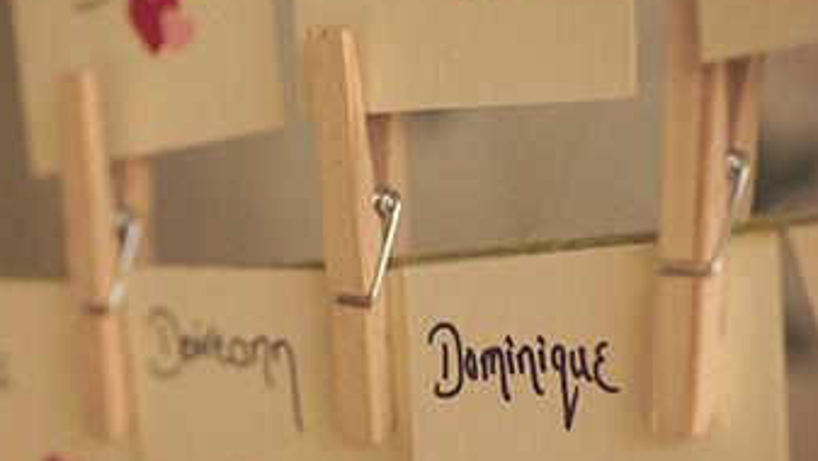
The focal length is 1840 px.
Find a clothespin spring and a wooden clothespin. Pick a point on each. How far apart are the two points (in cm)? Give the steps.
Clothespin spring: pixel (729, 222), depth: about 28.0 cm
Wooden clothespin: pixel (700, 214), depth: about 27.8 cm
Difference across the image: about 0.5 cm
Depth difference = 28.0 - 27.8 = 0.2 cm
Straight-line distance = sqrt(difference across the image^2 + depth difference^2) = sqrt(0.5^2 + 0.2^2) = 0.5 cm
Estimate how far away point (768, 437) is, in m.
0.283
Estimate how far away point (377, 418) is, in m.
0.313
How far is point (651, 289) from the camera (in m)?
0.289
